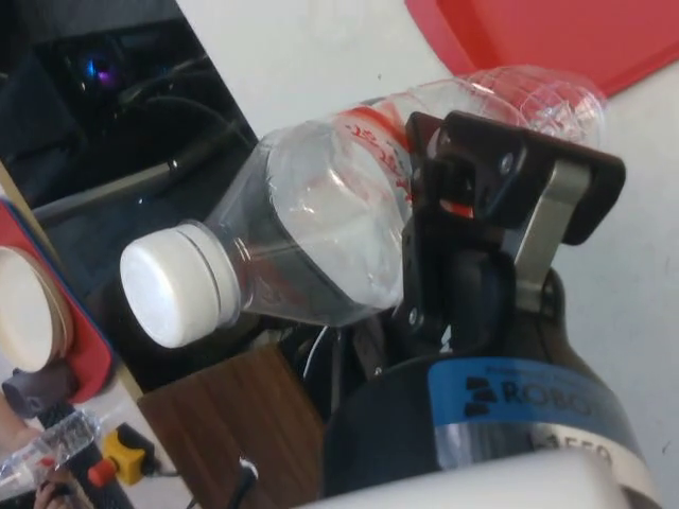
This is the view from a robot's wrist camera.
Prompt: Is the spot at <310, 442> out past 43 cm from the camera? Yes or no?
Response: Yes

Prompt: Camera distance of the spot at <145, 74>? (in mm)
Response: It's roughly 1547 mm from the lens.

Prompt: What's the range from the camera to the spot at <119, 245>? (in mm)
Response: About 2296 mm.

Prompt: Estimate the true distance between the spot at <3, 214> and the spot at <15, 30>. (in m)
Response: Straight line: 1.331 m.

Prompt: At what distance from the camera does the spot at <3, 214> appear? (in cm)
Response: Its depth is about 115.1 cm.

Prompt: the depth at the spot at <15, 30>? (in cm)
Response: Looks like 217.1 cm.

